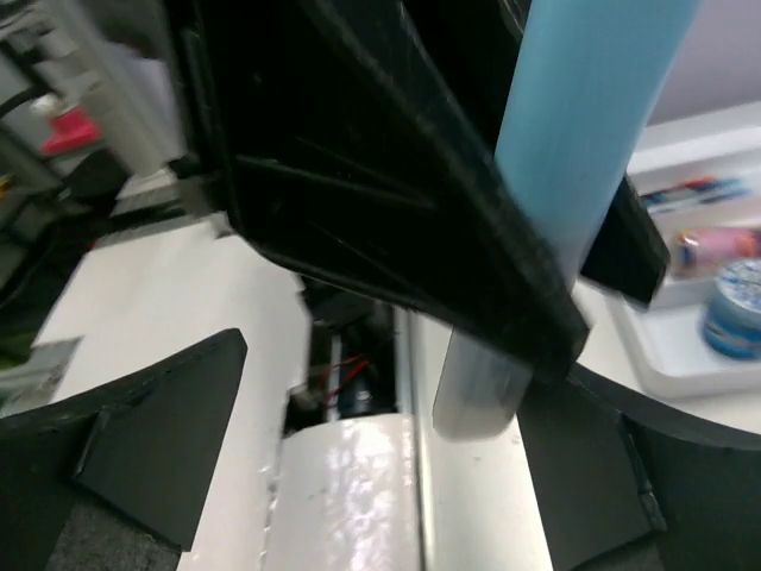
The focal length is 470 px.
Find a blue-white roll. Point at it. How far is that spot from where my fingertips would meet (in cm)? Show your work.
Where the fingertips would meet: at (372, 342), depth ~ 14.9 cm
Blue-white roll: at (733, 314), depth ~ 38.9 cm
Forward = object depth - fingertip depth = 38.9 - 14.9 = 24.0 cm
Right of the fingertips ~ 29.5 cm
Down from the fingertips ~ 0.8 cm
Total distance = sqrt(forward**2 + right**2 + down**2) = sqrt(24.0**2 + 29.5**2 + 0.8**2) = 38.0 cm
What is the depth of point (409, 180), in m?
0.076
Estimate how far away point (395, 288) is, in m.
0.093
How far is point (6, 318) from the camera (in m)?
2.262
